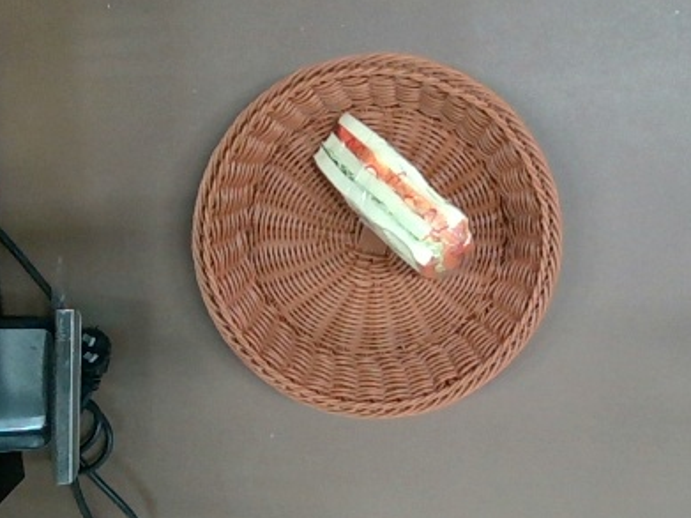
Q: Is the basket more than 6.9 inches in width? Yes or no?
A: yes
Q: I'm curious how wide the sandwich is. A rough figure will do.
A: Maybe 2 inches.
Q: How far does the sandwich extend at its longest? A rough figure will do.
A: I make the sandwich about 6 inches.
